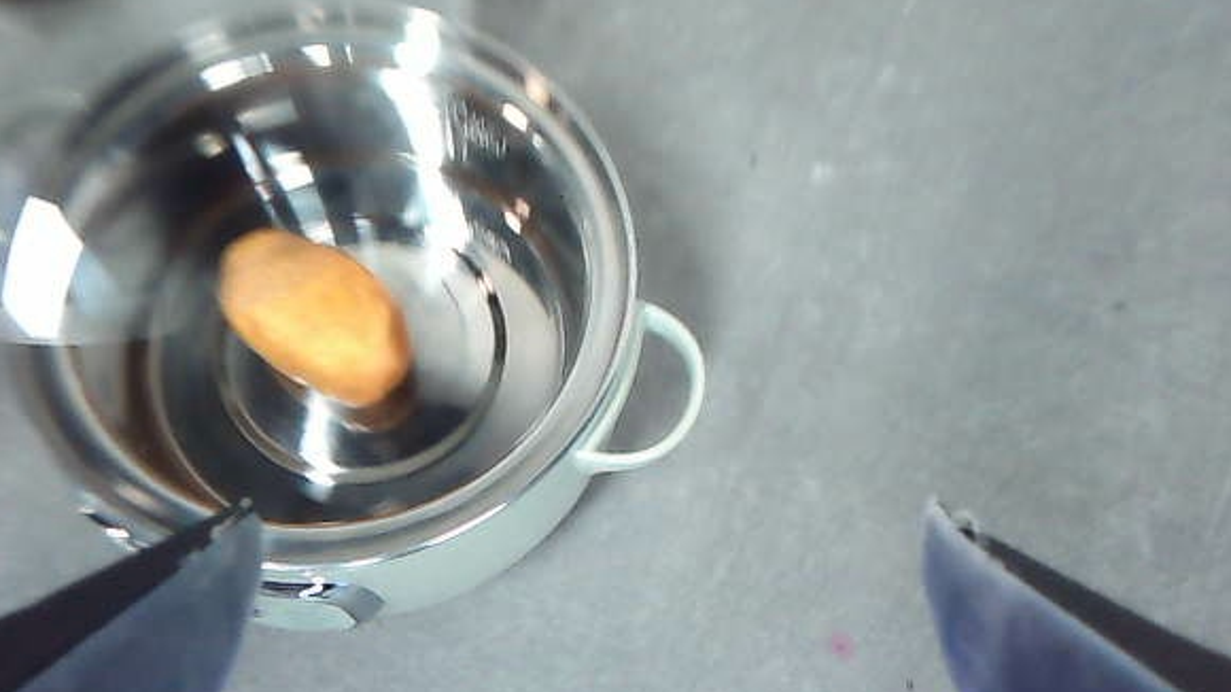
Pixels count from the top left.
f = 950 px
How long is the potato, as best you can tell?
Roughly 92 millimetres.
the depth at the potato?
That's 397 millimetres.
How far should the jaws open to grab the potato?
Just about 58 millimetres.
